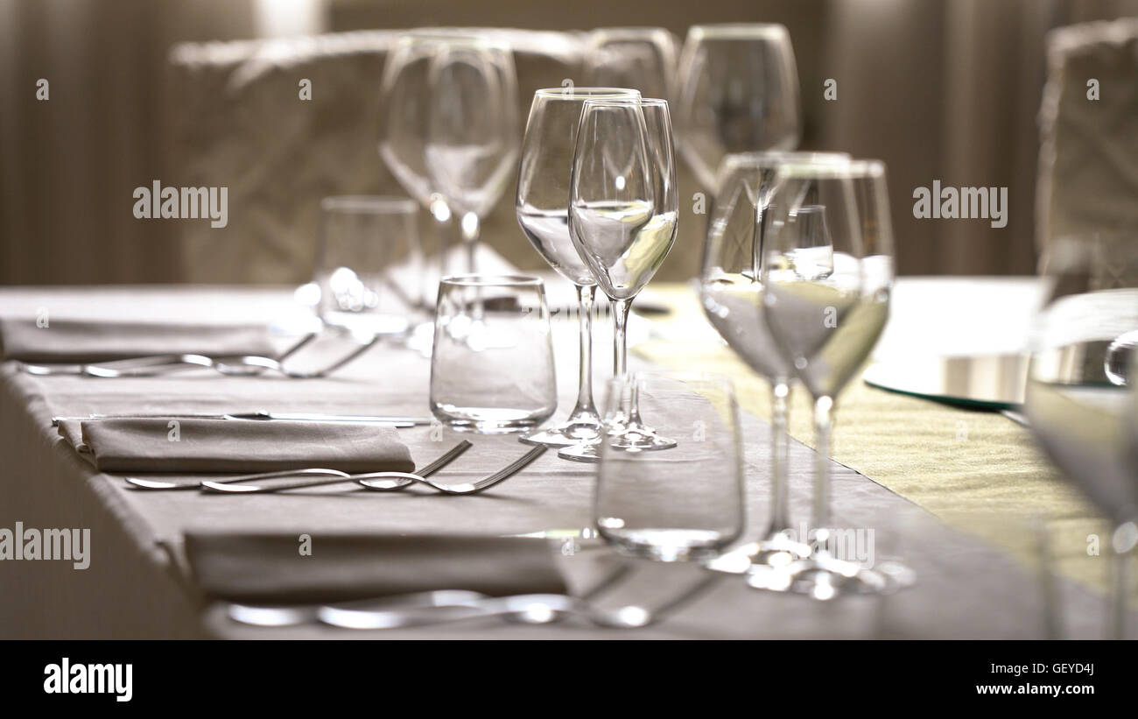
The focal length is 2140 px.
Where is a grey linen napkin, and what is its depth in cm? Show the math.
Location: (367, 564)
Endpoints: (189, 564), (558, 571)
Span in the image = sqrt((558 - 189)^2 + (571 - 564)^2) = 369 px
True span ≈ 17.6 cm
Distance from the camera = focal length * true span / span in the image = 2140 * 17.6 / 369 = 102.1 cm
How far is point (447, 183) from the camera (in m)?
1.748
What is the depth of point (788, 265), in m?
1.031
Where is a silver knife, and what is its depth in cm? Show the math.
Location: (260, 414)
Endpoints: (52, 418), (431, 418)
Span in the image = 431 - 52 = 379 px
True span ≈ 24.9 cm
Distance from the camera = focal length * true span / span in the image = 2140 * 24.9 / 379 = 140.6 cm
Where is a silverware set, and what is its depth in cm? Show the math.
Location: (461, 609)
Endpoints: (226, 612), (717, 578)
Span in the image = sqrt((717 - 226)^2 + (612 - 578)^2) = 492 px
True span ≈ 22.7 cm
Distance from the camera = focal length * true span / span in the image = 2140 * 22.7 / 492 = 98.7 cm
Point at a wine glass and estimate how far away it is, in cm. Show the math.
Location: (825, 324)
Endpoints: (818, 597), (829, 164)
Span in the image = sqrt((829 - 818)^2 + (597 - 164)^2) = 433 px
True span ≈ 21.1 cm
Distance from the camera = focal length * true span / span in the image = 2140 * 21.1 / 433 = 104.3 cm
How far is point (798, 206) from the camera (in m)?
1.035
